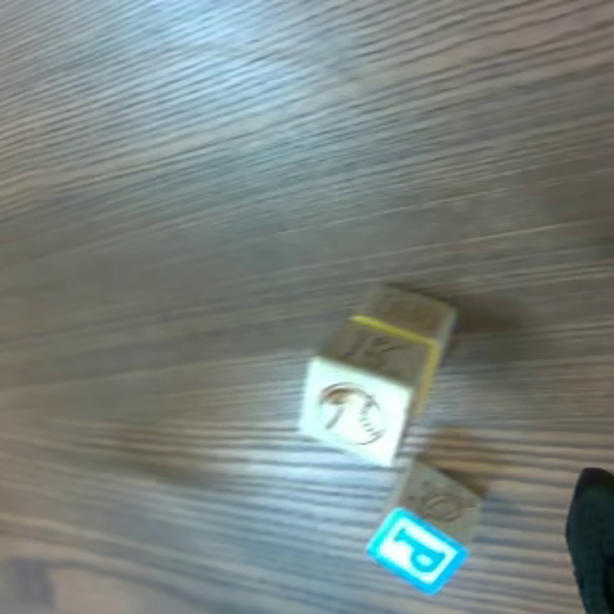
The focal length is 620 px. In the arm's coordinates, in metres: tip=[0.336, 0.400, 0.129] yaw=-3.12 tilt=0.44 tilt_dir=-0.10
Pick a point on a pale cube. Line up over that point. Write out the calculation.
Pale cube: pixel (377, 388)
Going straight down, the gripper lands at: (446, 238)
Gap right in the image ≈ -0.006 m
Gap up in the image ≈ -0.028 m
Image right, in the arm's axes = (cos(yaw), sin(yaw)) = (cos(-3.12), sin(-3.12)) = (-1.000, -0.022)
Image up, in the arm's axes = (-sin(yaw), cos(yaw)) = (0.022, -1.000)
Move = gap right × image right + gap up × image up = -0.006 × (-1.000, -0.022) + (-0.028) × (0.022, -1.000) = (0.005, 0.028) m
Target = tip + move = (0.336, 0.400) + (0.005, 0.028) = (0.341, 0.428) m
Length of the move = √(0.005² + 0.028²) = 0.028 m
Lined up before moving (within 0.02 m)? 0.028 ≥ 0.02, so no
